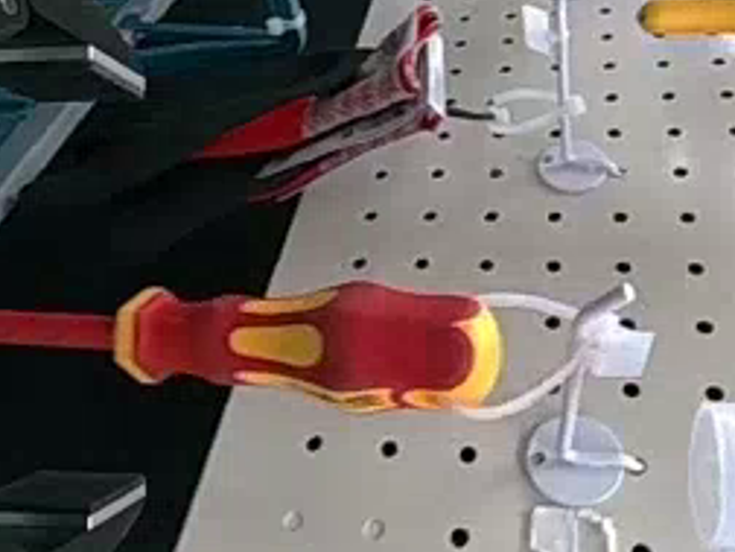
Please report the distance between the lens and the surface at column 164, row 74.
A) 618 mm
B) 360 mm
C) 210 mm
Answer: B
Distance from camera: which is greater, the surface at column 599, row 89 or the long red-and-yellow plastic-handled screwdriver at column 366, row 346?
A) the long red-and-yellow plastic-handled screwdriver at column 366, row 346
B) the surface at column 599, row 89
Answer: B
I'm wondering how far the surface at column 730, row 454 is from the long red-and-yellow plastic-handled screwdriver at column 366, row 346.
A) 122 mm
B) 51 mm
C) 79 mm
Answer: C
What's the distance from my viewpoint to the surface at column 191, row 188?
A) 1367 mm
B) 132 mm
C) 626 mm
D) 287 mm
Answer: D
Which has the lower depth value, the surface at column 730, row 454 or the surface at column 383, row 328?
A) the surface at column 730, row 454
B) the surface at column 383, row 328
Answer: A
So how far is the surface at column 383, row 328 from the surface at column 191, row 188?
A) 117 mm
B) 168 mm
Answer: B
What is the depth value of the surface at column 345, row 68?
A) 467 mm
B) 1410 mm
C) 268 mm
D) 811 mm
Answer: C
